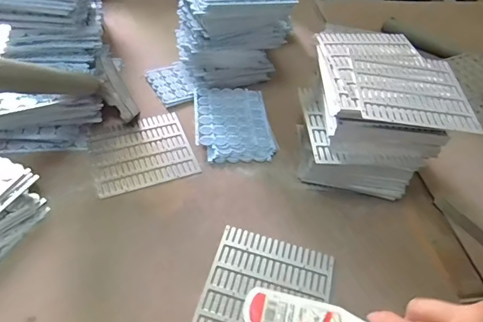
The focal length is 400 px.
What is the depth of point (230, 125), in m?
0.495
